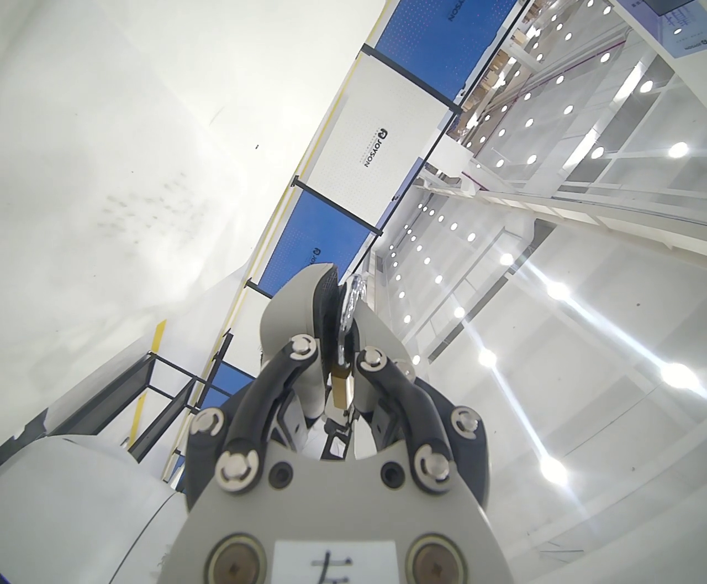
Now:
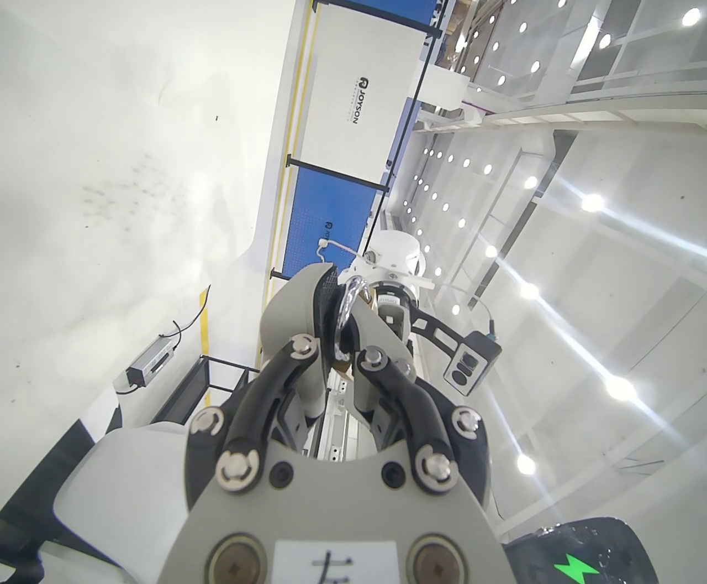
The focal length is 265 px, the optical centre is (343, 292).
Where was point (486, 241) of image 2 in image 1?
[457, 301]
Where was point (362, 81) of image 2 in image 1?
[382, 131]
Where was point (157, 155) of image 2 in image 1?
[192, 174]
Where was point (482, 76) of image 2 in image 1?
[484, 155]
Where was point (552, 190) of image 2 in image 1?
[523, 271]
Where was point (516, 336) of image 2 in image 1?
[466, 399]
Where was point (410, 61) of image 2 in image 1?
[428, 127]
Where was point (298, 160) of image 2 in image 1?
[304, 183]
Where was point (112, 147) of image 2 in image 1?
[152, 161]
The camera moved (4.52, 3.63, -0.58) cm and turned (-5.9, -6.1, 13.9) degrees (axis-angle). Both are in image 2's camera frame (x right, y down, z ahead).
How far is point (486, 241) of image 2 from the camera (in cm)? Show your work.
In image 1: (457, 301)
Lens distortion: small
Corrected for the turn = (457, 301) rotated by (5.9, 6.1, -13.9) degrees = (488, 241)
Shift in x = 488 − 486 = 2 px, too small to triangulate
Estimated depth ≈ 925.9 cm
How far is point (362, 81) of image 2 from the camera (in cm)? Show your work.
In image 1: (382, 131)
Lens distortion: too large to triangulate
Estimated depth ≈ 252.6 cm
